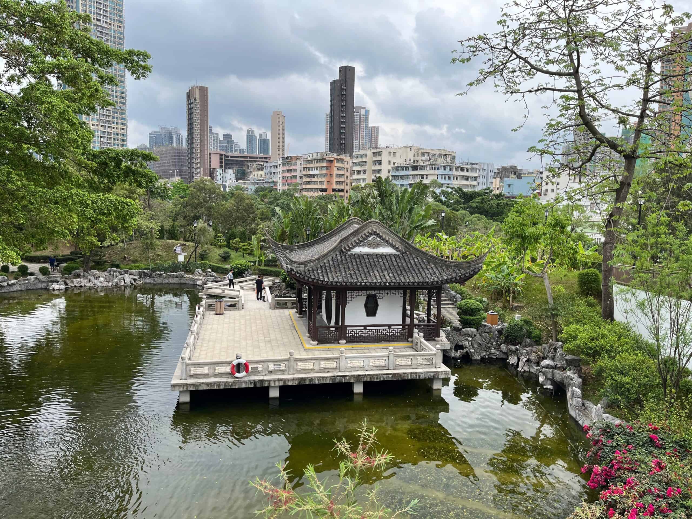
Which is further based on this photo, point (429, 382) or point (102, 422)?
point (429, 382)

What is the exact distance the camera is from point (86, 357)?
1831 cm

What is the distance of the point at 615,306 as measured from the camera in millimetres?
17953

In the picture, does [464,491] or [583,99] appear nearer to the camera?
[464,491]

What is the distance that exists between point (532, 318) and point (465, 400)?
668 centimetres

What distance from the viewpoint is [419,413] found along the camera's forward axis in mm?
14133

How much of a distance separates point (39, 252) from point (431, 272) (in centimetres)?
4278

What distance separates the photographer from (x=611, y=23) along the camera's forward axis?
1587 centimetres

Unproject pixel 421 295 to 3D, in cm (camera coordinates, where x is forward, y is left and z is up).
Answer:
(2689, -444, -214)

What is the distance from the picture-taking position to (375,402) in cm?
1462

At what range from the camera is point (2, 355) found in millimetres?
18250

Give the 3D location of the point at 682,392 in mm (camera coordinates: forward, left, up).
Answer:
(12078, -8880, -3524)

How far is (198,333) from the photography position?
59.4ft

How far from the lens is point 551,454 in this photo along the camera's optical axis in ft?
39.2

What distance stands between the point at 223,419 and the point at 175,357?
21.3 ft

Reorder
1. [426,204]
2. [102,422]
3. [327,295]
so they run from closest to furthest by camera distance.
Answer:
[102,422] < [327,295] < [426,204]

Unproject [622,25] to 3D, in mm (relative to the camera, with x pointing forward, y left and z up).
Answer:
(15766, -9522, 8077)

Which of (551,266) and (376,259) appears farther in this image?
(551,266)

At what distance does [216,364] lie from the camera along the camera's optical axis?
13.8 m

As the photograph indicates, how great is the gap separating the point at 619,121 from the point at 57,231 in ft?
63.8

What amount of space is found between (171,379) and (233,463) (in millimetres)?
6225

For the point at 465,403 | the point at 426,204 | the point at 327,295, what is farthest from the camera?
the point at 426,204

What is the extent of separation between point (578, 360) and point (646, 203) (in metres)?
5.73
